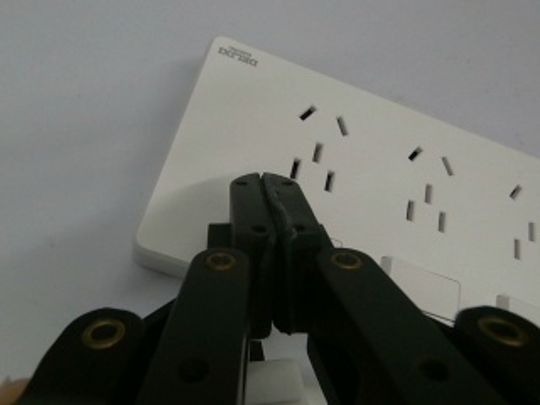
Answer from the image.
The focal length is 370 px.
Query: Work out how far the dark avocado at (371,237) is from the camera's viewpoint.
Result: I can't answer that: there isn't a dark avocado in the photo.
